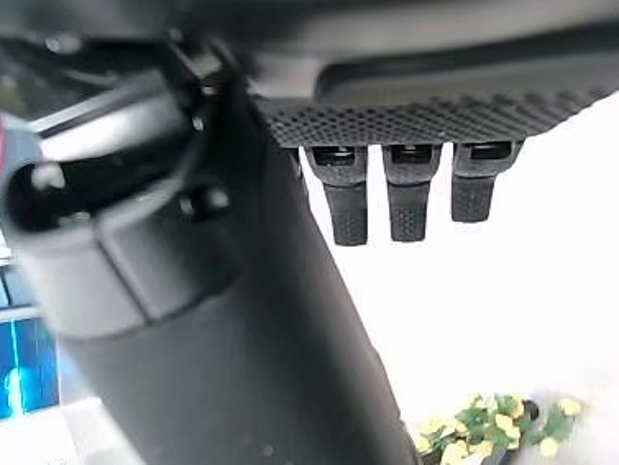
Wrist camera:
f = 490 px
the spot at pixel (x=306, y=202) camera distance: 7.2cm.
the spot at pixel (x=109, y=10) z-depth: 5.2cm.
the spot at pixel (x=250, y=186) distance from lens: 6.3cm.
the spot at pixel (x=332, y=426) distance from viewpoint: 7.1cm.
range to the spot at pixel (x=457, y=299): 82.6cm.
